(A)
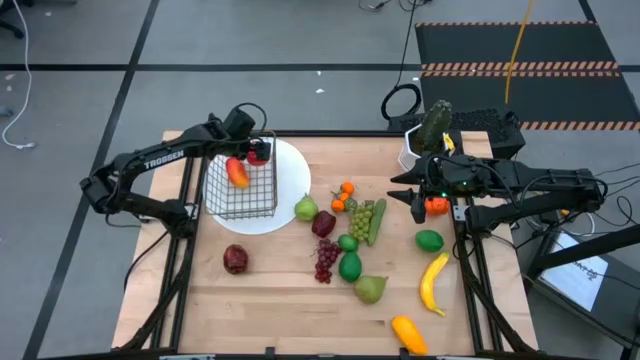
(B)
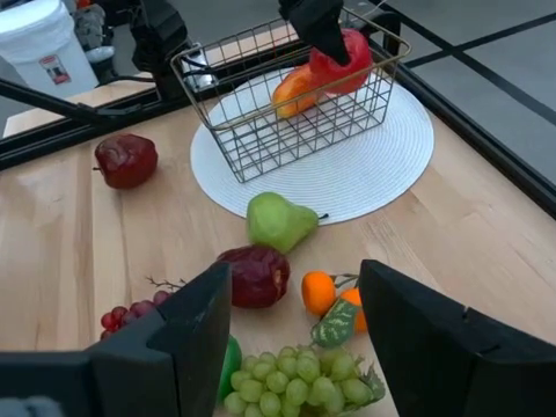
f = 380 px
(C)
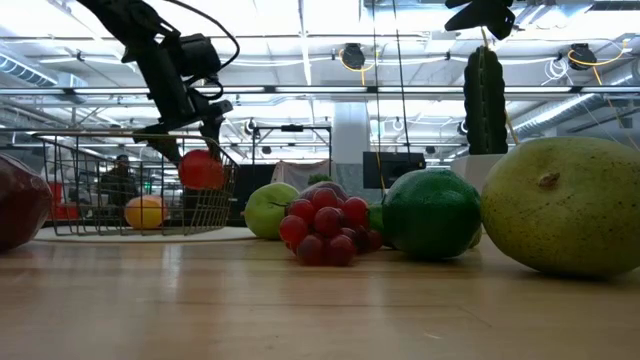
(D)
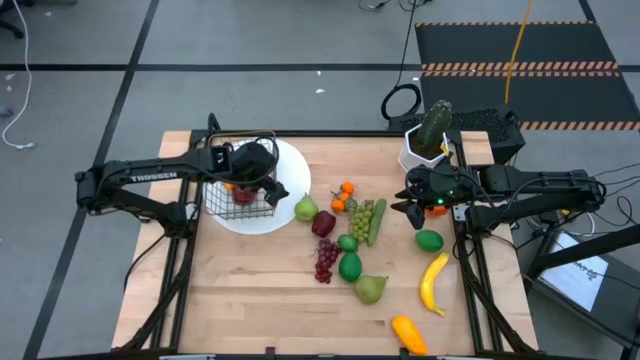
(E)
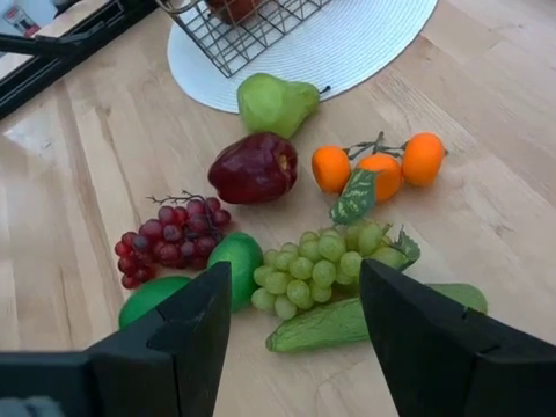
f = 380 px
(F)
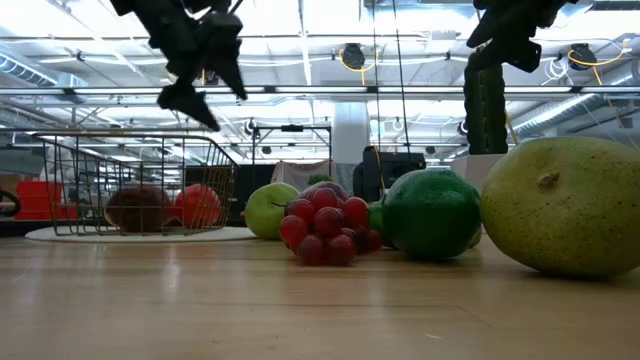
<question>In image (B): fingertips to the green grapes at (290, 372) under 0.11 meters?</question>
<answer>No</answer>
